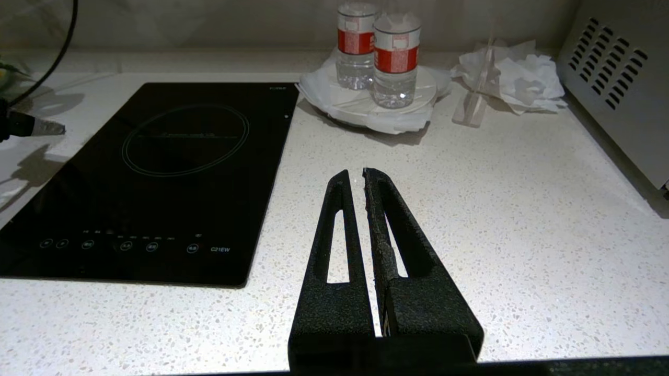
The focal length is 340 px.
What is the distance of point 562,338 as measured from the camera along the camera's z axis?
0.297 m

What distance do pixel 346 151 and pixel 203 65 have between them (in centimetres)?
38.5

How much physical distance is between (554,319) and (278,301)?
0.851ft

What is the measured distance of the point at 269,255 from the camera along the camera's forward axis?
36.6cm

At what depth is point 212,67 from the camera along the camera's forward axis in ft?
2.206

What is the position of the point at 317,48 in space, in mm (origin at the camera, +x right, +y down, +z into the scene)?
(-36, -273, 655)

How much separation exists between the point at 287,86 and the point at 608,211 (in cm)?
52.2

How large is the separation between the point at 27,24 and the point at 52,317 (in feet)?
2.136

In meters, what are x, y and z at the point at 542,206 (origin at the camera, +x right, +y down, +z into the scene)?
(0.251, 0.022, 0.409)

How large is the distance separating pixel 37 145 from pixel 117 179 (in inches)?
7.46

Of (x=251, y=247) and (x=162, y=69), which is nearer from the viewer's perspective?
(x=251, y=247)

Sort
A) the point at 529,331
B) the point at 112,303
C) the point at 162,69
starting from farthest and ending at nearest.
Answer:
the point at 162,69 > the point at 112,303 > the point at 529,331

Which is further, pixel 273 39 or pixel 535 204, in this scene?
pixel 273 39

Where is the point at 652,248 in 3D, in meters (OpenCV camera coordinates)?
(0.342, 0.065, 0.363)

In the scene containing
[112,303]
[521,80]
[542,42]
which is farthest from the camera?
[542,42]

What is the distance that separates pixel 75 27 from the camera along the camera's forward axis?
0.658 metres

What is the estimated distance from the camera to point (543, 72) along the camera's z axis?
1.872 feet

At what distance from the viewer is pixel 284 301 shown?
0.328 metres

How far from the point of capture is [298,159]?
18.90 inches

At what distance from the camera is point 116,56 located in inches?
27.08

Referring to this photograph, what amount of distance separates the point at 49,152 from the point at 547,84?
796 mm

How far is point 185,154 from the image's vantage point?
0.488 metres

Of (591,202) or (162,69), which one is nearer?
(591,202)
